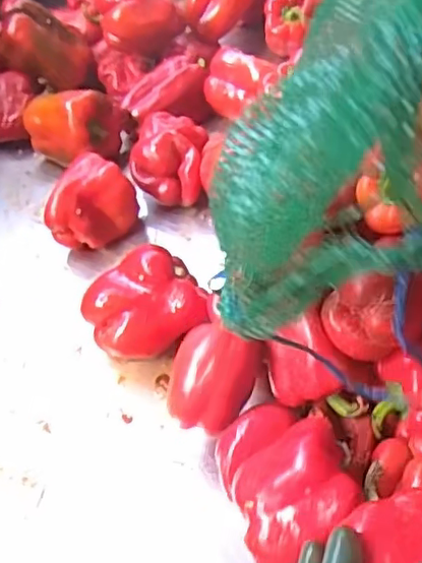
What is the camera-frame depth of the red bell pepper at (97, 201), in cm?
67.6
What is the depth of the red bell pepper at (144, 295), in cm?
58.4
